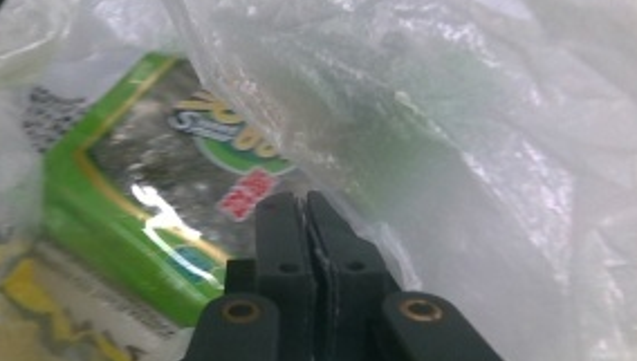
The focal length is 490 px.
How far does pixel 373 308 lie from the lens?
0.074m

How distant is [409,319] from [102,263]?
115mm

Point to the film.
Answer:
(456, 104)

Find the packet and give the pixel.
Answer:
(142, 180)

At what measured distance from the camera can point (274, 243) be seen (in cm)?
8.0

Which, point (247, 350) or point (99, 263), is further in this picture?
point (99, 263)

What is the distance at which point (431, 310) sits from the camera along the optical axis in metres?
0.072

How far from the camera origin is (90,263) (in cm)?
15.0

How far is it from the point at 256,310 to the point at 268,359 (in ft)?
0.034

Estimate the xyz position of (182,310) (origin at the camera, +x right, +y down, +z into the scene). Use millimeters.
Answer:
(-39, 38, 136)

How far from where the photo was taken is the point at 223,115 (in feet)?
0.565

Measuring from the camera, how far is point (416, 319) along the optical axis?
68mm

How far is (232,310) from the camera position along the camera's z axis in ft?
0.218

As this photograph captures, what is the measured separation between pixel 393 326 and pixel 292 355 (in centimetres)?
1.7

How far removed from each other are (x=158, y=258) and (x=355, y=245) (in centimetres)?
8.6

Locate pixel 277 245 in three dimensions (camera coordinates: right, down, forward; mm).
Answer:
(-7, 11, 79)

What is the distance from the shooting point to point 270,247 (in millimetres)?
79
